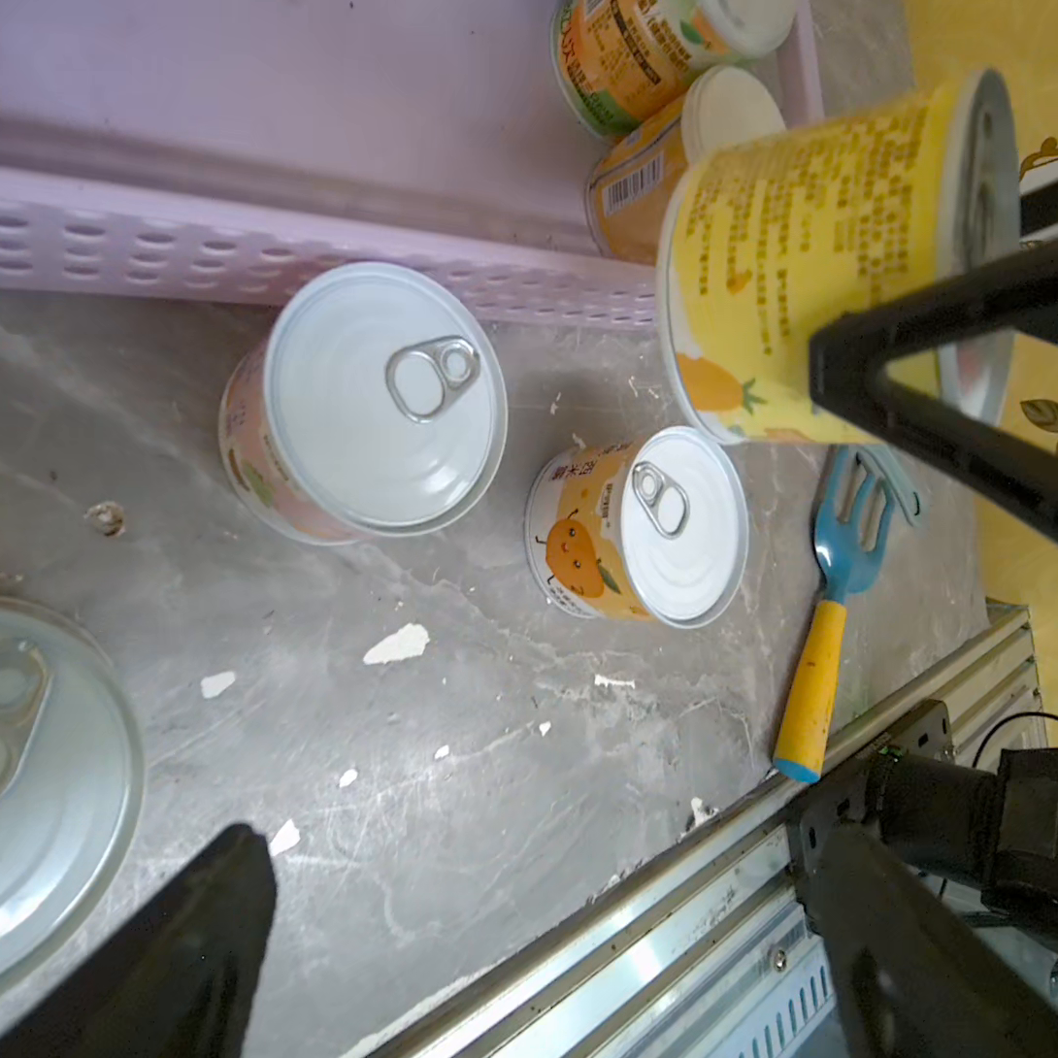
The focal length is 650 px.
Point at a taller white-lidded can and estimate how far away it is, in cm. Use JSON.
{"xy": [365, 397], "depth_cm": 18.7}
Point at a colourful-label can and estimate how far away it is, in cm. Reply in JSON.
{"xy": [637, 518], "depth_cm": 24.8}
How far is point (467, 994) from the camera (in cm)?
25.4
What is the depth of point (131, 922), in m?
0.076
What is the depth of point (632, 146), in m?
0.302
